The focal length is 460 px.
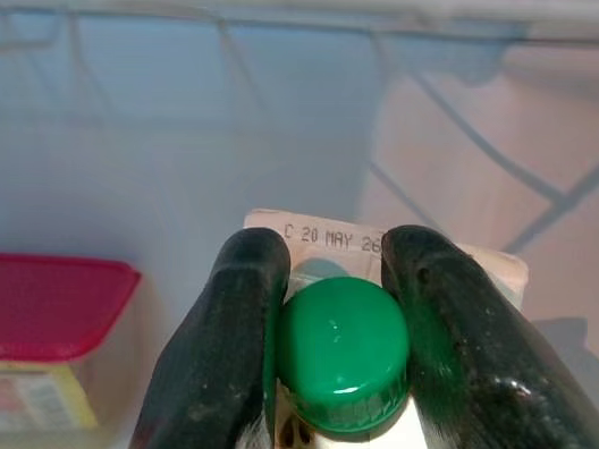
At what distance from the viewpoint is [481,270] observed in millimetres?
75

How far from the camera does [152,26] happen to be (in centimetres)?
17.9

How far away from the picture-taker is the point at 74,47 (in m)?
0.182

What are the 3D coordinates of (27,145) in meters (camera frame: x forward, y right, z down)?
(0.198, -0.120, -0.035)

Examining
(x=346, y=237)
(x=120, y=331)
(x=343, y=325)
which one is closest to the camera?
(x=343, y=325)

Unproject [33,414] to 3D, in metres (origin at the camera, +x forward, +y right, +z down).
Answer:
(0.181, -0.106, 0.075)

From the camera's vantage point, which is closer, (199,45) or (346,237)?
(346,237)

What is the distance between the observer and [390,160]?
19.9 cm

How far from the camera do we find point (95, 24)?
0.179 metres

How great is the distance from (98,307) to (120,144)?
0.070 metres

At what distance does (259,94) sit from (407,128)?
65 millimetres

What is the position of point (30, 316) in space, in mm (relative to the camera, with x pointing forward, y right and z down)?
(180, -107, 37)

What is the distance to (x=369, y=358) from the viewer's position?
0.254ft

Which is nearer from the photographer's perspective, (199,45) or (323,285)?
(323,285)

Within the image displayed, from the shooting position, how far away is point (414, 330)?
0.080 meters

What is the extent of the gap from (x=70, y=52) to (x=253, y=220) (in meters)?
0.127

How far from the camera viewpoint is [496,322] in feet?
0.207

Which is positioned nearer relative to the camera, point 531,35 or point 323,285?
point 323,285

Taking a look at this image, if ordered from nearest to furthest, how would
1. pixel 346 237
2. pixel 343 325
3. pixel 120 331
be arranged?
pixel 343 325 → pixel 346 237 → pixel 120 331

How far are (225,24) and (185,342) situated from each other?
15.0 cm

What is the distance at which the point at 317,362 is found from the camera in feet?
0.256

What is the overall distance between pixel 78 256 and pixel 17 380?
0.061 m

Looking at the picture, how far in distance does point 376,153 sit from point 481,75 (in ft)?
0.171
